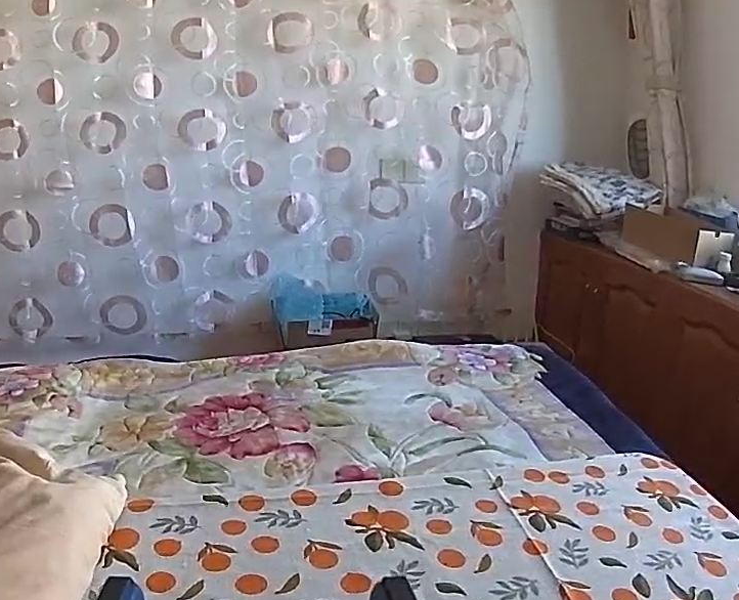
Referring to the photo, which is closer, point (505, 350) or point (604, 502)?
point (604, 502)

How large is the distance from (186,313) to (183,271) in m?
0.145

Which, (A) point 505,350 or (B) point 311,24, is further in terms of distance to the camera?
(B) point 311,24

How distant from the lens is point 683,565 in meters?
0.402

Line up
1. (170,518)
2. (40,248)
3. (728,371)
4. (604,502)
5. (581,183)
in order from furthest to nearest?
1. (581,183)
2. (40,248)
3. (728,371)
4. (604,502)
5. (170,518)

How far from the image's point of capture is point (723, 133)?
6.165 feet

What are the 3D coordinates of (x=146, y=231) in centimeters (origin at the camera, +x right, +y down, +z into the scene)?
(-70.8, -23.9, 195.7)

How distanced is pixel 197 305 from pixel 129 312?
0.229 meters

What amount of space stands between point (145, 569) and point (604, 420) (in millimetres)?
1116

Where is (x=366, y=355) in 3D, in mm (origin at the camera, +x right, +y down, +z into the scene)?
(-6, 134, 1521)

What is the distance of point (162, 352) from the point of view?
2.056 metres

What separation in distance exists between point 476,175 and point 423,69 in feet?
1.356

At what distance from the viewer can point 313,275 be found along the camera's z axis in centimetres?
215.7

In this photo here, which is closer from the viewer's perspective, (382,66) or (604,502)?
(604,502)

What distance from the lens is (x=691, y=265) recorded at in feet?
5.601

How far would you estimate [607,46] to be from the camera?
7.415 ft

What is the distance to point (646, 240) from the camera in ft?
6.099

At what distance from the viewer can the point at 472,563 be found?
39.9 cm

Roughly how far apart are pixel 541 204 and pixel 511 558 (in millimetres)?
2063

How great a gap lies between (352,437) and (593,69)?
1.890 metres

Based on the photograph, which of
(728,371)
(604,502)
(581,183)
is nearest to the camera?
(604,502)

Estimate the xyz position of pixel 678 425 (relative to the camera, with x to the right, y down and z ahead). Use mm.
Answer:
(903, 308, 1643)

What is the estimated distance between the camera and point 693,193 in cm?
203.6
